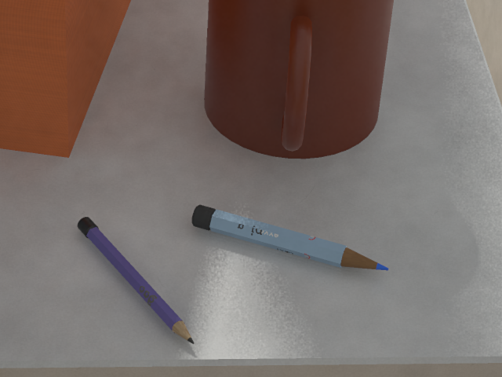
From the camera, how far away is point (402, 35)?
0.825 metres

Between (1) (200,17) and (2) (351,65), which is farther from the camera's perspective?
(1) (200,17)

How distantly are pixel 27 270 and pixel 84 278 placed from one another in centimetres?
2.6

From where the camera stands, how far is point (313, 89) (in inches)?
27.87

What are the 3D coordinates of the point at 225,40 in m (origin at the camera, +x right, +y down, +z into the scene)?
(-0.012, -0.070, 0.712)

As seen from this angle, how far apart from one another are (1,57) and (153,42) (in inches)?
5.17

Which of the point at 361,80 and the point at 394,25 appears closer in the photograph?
the point at 361,80

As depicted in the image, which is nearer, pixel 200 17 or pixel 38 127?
pixel 38 127

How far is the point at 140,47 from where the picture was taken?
2.631ft

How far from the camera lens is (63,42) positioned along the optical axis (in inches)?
26.86

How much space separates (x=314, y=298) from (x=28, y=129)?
0.166 m

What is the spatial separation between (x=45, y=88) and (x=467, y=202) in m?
0.208

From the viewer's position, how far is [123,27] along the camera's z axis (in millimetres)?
816

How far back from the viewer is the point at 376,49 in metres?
0.716

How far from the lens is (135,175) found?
0.716 meters

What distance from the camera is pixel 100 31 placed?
2.498 ft

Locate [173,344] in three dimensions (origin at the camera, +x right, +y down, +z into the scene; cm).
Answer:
(-3.3, 6.6, 63.0)
